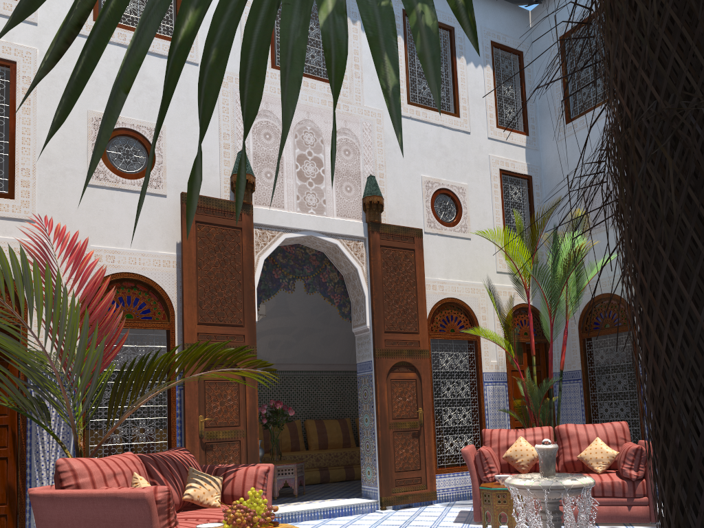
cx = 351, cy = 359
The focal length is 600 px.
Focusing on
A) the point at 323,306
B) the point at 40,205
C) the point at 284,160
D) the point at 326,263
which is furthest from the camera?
the point at 323,306

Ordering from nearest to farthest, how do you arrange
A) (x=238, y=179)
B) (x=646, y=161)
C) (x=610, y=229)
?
(x=646, y=161), (x=238, y=179), (x=610, y=229)

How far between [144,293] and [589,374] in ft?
14.2

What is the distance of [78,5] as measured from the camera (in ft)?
3.46

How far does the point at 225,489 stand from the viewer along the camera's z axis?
357 centimetres

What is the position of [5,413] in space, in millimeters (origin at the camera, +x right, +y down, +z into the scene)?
(-2262, 355, 3928)

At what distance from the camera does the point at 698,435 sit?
0.47m

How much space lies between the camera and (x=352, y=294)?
5461 millimetres

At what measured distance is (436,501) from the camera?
5.43m

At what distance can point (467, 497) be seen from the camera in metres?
5.61

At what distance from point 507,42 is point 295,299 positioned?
12.2ft

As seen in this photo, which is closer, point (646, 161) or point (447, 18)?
point (646, 161)

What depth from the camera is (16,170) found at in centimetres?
404

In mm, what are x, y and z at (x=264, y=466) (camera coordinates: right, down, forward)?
(-530, 649, 3641)

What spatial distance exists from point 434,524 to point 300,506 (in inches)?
46.5

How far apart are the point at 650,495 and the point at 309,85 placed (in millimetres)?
4236

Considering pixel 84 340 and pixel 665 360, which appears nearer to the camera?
pixel 665 360

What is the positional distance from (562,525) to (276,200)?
3.33 meters

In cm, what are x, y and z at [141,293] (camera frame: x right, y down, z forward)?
(-153, -48, 438)

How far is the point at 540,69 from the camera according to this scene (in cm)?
663

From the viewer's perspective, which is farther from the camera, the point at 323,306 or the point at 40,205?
the point at 323,306

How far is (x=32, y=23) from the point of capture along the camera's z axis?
13.8ft

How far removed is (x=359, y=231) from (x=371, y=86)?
4.68ft
